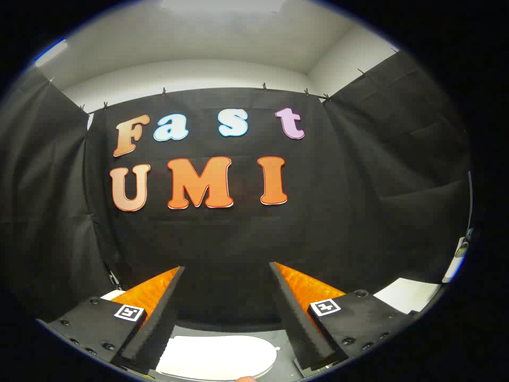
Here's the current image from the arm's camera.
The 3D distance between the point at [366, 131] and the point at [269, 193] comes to 967 millimetres.
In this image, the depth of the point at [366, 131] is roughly 1069 millimetres.
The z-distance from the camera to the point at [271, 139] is 1151 millimetres.
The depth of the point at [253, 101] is 1236 millimetres.
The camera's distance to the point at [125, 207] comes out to 885 millimetres.
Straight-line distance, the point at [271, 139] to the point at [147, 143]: 868 millimetres.
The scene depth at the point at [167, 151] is 999 millimetres.
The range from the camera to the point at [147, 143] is 990 millimetres.
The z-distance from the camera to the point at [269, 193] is 1048 millimetres.
